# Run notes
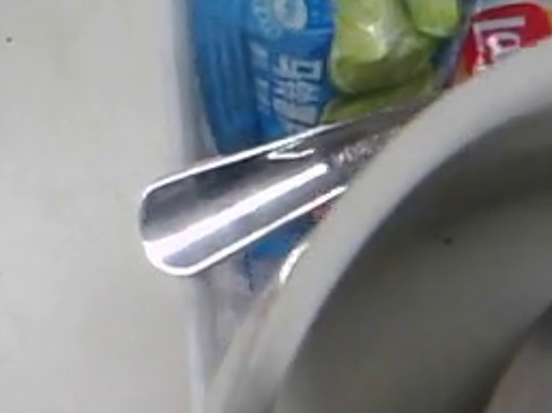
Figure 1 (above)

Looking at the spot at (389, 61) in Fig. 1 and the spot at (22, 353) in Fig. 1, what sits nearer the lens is the spot at (389, 61) in Fig. 1.
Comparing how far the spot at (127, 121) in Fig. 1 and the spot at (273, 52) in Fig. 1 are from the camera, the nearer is the spot at (273, 52) in Fig. 1.
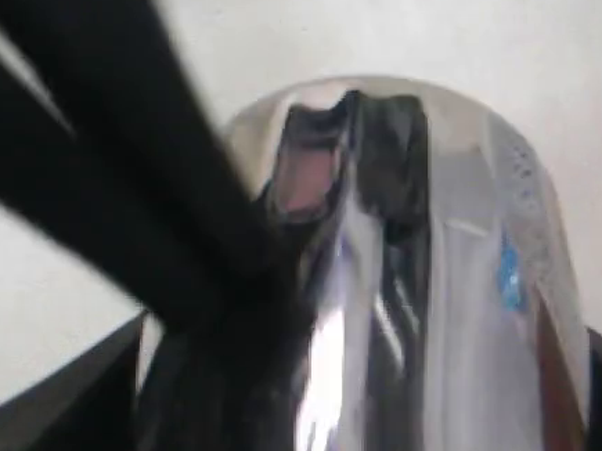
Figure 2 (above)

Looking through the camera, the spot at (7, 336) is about 25.6 centimeters away.
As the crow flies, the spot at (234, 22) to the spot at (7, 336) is 13.8 centimeters.
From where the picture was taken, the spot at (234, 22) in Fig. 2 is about 23.3 centimeters away.
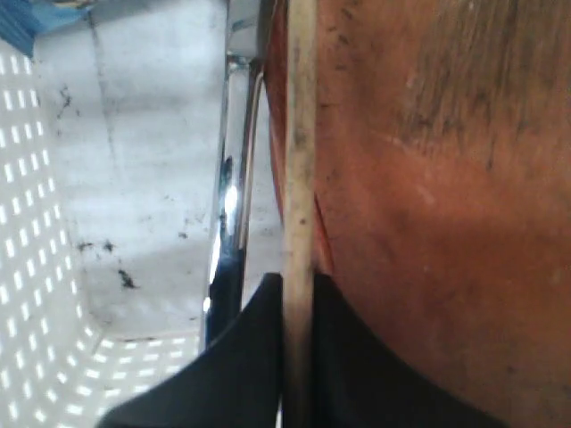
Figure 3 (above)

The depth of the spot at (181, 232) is 17.2 centimeters.
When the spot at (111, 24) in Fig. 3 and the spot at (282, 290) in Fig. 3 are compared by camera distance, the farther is the spot at (111, 24) in Fig. 3.
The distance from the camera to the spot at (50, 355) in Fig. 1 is 29.0 centimeters.
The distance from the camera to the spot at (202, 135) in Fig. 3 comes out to 16.4 centimeters.
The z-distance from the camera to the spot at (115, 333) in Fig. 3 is 17.8 centimeters.
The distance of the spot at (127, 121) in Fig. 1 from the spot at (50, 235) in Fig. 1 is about 3.9 centimeters.
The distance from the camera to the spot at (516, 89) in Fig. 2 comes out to 22.8 centimeters.
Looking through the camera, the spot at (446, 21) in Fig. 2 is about 22.7 centimeters away.
